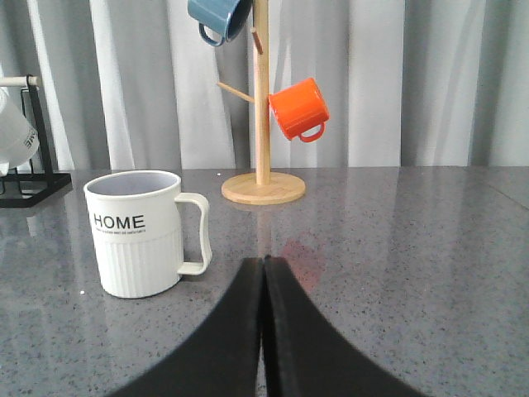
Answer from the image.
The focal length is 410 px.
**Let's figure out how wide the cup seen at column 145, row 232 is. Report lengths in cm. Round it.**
10 centimeters wide.

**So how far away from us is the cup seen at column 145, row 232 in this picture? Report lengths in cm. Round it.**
The depth is 34 centimeters.

